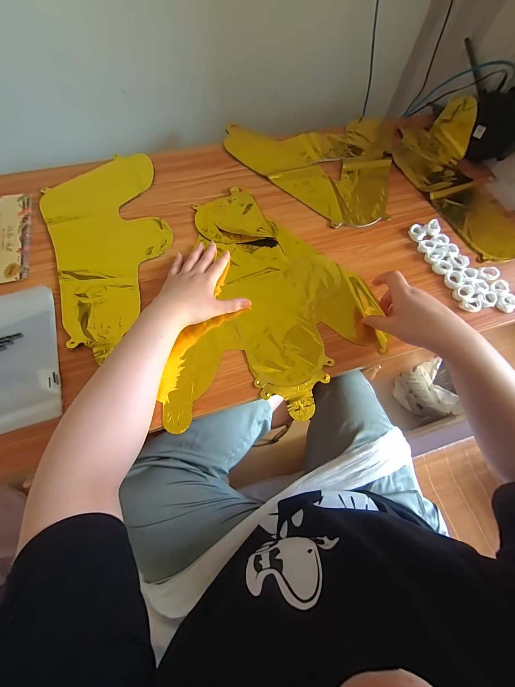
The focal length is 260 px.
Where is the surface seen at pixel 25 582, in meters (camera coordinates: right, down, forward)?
(-0.195, 0.201, 0.218)

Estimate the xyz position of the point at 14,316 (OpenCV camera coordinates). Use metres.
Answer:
(-0.359, -0.039, 0.381)

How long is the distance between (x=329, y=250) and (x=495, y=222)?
37.8cm

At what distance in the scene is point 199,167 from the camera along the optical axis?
1.757 ft

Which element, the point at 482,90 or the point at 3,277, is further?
the point at 482,90

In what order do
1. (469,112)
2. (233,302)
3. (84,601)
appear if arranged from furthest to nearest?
(469,112)
(233,302)
(84,601)

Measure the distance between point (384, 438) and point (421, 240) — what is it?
391 mm

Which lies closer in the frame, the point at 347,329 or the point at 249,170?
the point at 347,329

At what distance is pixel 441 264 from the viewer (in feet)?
1.52

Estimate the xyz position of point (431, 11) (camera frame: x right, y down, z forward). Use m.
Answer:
(0.403, -0.767, 0.598)

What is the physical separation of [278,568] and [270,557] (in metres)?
0.02

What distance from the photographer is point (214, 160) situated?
0.54m

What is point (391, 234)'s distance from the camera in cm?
49.0

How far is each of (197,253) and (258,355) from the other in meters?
0.21

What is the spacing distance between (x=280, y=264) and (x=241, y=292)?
89 mm

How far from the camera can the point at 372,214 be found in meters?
0.50

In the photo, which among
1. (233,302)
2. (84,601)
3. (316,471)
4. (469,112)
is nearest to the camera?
(84,601)

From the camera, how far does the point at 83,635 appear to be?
0.21m

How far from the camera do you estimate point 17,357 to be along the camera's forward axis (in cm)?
37.0

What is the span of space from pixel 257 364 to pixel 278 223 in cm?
27.7

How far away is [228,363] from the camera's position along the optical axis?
1.256 feet

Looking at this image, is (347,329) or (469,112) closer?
(347,329)

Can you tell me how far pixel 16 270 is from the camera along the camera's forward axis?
1.366 ft
